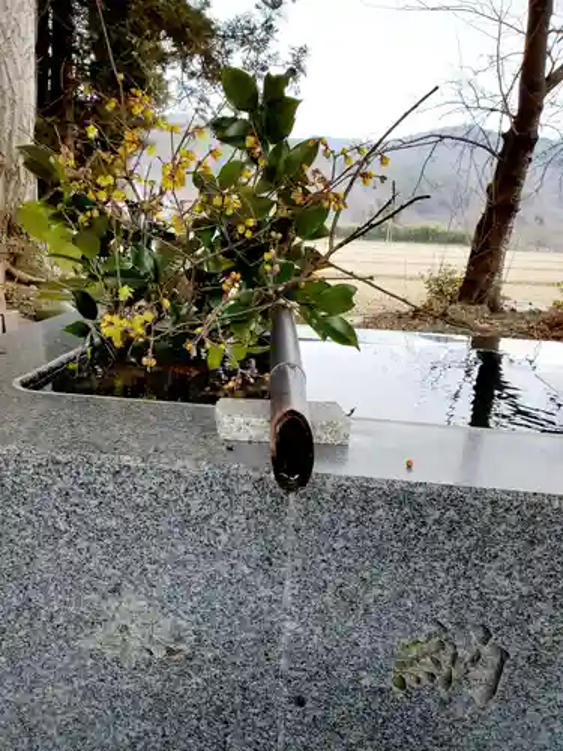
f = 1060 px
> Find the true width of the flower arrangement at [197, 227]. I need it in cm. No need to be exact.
65cm
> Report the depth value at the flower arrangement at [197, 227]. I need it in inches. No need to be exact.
77in
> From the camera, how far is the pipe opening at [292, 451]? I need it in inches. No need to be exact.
57in
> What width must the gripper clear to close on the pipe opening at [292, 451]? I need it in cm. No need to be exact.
6cm
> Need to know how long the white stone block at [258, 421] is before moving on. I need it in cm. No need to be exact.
20cm
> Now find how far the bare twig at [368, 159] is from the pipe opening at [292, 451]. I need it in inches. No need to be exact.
23in
